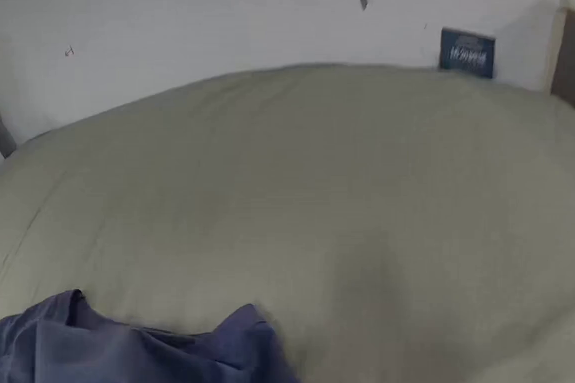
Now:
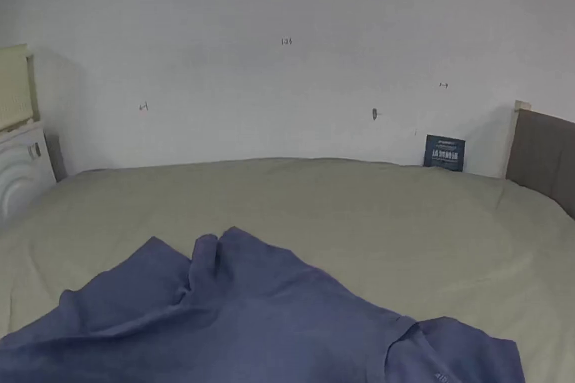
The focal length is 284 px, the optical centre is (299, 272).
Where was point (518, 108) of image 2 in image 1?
[565, 6]
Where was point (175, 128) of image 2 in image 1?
[107, 66]
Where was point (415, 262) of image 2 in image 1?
[427, 297]
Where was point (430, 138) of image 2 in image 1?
[446, 33]
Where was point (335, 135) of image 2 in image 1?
[309, 33]
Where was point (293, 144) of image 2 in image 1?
[253, 54]
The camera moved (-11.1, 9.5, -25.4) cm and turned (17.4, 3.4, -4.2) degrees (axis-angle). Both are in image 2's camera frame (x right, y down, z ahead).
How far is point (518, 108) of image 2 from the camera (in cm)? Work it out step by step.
Match in image 1: (565, 6)
Lens distortion: too large to triangulate
Depth by eye ≈ 77.8 cm
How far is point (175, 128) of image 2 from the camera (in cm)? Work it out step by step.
Match in image 1: (107, 66)
Lens distortion: too large to triangulate
Depth by eye ≈ 103.5 cm
